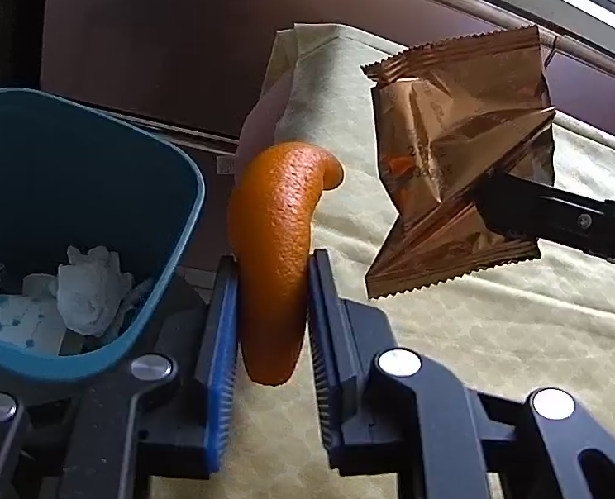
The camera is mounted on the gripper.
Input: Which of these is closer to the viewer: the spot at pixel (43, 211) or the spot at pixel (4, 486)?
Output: The spot at pixel (4, 486)
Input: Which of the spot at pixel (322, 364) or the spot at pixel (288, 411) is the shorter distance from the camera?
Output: The spot at pixel (322, 364)
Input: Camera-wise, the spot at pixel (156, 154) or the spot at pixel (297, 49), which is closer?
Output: The spot at pixel (156, 154)
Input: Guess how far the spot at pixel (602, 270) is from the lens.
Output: Approx. 0.324 metres
